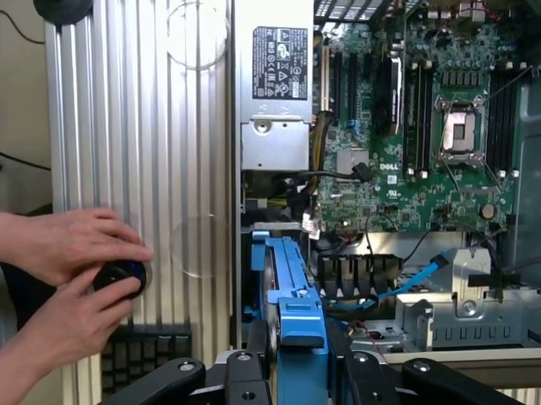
As the crow flies, the ribbed aluminium worktop near [161, 126] to point [382, 262] is 345 millimetres.
Of point [355, 296] and point [100, 29], the lower depth value goes to point [355, 296].
The ribbed aluminium worktop near [161, 126] sits 464 millimetres from the camera.
